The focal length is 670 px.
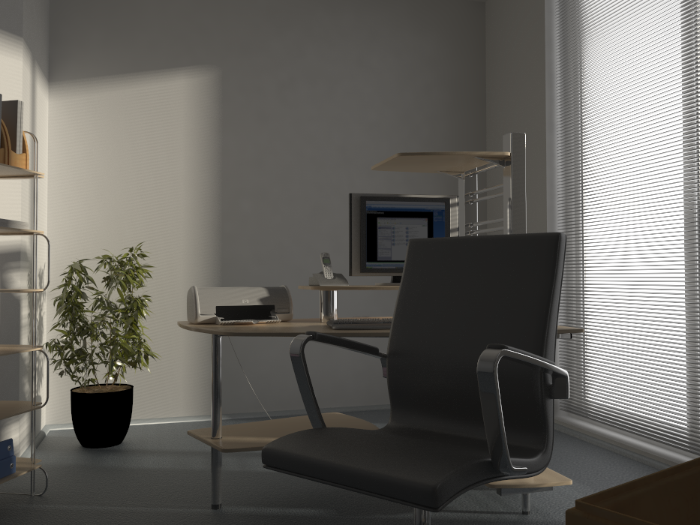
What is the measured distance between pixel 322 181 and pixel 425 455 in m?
3.35

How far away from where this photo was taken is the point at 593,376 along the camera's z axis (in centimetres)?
401

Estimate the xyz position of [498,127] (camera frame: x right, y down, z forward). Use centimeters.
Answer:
(107, -98, 478)

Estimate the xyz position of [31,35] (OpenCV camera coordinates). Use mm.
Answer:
(-1715, -1224, 3605)

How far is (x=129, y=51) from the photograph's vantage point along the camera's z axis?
4.28 meters

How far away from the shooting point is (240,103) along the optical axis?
4.46 meters

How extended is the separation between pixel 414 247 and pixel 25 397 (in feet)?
8.27

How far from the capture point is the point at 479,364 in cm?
136

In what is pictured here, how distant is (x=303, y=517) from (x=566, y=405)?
2219mm

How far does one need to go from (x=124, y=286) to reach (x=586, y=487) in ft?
8.32

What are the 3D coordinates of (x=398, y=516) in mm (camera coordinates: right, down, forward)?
(187, 985, 2582)

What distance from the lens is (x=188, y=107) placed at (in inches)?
172

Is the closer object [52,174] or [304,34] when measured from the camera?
[52,174]

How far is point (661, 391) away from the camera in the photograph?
3.46m

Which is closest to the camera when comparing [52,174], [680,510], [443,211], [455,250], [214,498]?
[680,510]

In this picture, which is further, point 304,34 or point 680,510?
point 304,34

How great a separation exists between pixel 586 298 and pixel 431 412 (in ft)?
8.35

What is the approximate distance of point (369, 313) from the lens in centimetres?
468

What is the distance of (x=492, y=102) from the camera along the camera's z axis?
192 inches

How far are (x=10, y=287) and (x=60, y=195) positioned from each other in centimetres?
103

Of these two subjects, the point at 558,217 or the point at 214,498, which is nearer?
the point at 214,498

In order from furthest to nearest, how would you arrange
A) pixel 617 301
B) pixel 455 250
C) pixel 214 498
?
pixel 617 301 > pixel 214 498 > pixel 455 250

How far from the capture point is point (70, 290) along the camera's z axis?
360 cm
